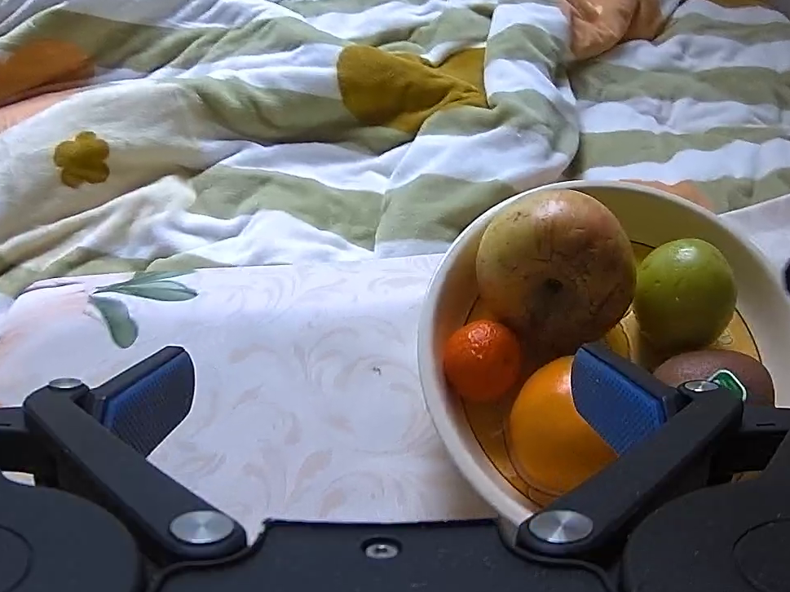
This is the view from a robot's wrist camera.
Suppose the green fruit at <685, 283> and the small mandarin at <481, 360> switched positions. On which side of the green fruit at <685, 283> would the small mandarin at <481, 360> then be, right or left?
right
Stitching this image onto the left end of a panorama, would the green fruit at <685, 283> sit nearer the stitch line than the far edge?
yes
